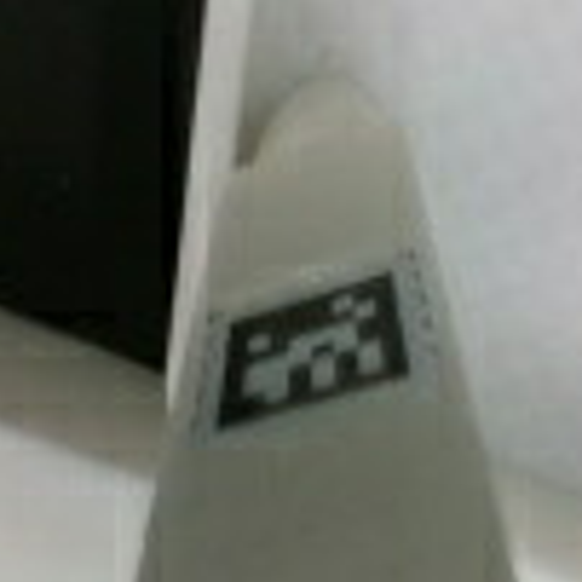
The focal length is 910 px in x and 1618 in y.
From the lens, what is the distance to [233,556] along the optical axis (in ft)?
0.238

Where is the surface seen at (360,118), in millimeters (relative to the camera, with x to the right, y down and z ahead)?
(13, -19, 175)

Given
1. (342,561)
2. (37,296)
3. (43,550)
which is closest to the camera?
(342,561)

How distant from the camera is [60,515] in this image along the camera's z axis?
0.543 ft

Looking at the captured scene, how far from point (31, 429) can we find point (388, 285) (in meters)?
0.083

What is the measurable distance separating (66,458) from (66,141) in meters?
0.039

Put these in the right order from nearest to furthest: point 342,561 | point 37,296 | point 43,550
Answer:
point 342,561, point 43,550, point 37,296

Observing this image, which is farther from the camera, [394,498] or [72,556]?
[72,556]

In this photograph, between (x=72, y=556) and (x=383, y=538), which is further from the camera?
(x=72, y=556)

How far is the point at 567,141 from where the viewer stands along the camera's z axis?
0.582 feet

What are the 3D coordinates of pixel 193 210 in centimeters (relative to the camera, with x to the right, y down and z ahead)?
(-1.7, -0.8, 15.6)

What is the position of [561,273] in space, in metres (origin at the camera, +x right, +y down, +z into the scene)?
(0.054, -0.002, 0.182)

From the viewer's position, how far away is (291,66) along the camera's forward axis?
6.99 inches

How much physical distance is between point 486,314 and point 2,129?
0.325 feet

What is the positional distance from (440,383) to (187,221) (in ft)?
0.257

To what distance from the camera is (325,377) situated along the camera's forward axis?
0.092 metres

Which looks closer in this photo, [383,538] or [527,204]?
[383,538]

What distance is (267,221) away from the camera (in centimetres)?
13.1

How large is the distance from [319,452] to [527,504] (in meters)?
0.111

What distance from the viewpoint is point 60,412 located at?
171 millimetres

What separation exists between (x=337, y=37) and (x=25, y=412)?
0.231 feet

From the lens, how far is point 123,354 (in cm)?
19.0

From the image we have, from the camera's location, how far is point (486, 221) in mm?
181
